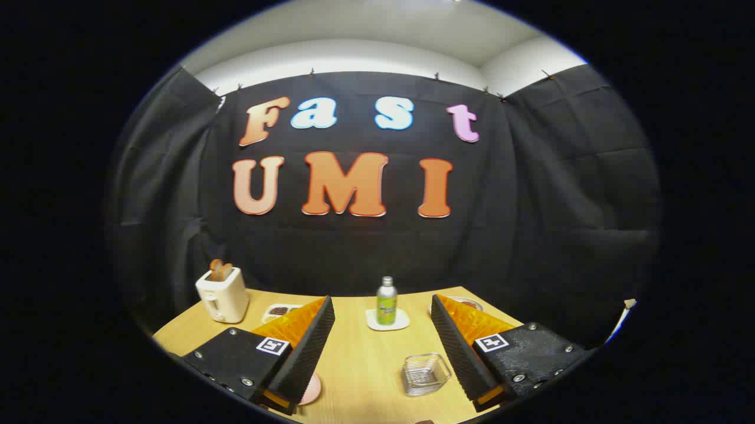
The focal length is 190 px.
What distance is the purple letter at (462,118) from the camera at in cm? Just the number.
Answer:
83.8
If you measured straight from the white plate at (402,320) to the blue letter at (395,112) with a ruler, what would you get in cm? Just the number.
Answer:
100.1
